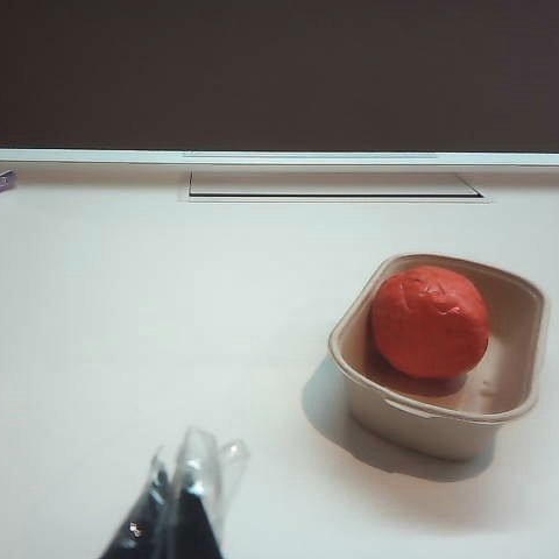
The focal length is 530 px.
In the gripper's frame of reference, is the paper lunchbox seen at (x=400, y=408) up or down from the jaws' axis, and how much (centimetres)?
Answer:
Move 11.0 cm down.
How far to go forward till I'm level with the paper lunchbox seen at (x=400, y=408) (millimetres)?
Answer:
Approx. 143 mm.
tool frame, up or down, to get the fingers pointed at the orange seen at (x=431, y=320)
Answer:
Shift down.
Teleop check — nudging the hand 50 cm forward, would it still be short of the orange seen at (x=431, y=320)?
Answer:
No
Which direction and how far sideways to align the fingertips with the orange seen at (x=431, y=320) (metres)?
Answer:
Something like 0.134 m right.
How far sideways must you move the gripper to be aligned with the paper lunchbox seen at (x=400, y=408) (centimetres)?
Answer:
9.9 cm right, approximately.
